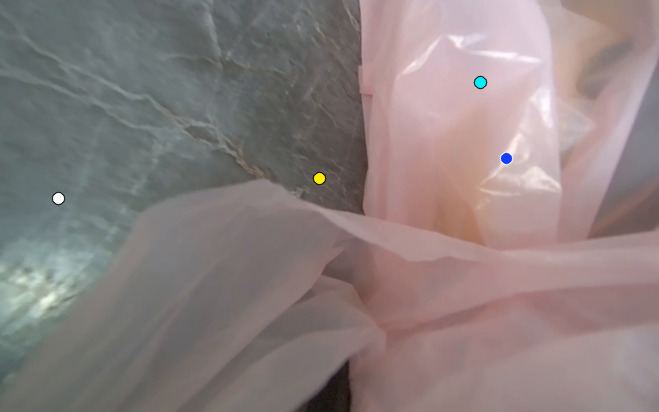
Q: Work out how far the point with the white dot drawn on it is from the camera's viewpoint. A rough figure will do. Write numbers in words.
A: seven centimetres
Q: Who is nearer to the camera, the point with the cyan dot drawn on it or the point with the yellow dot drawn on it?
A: the point with the cyan dot drawn on it
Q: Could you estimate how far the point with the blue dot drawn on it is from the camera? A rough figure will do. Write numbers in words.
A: six centimetres
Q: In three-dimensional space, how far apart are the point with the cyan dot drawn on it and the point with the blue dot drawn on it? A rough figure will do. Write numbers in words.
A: two centimetres
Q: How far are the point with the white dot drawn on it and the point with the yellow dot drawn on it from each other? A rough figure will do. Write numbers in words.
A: six centimetres
